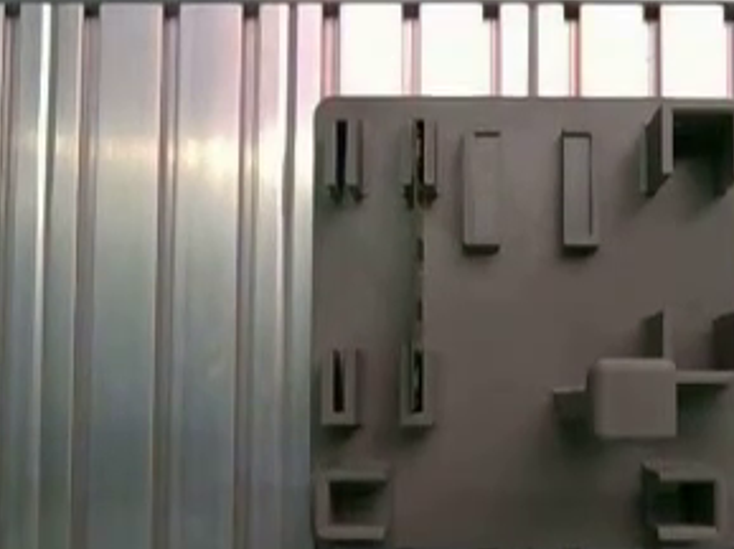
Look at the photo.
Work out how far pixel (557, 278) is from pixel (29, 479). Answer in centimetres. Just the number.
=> 27.3
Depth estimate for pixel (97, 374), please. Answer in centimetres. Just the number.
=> 50.2
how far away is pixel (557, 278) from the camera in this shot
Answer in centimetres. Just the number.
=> 47.5
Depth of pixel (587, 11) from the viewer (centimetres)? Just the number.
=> 50.3
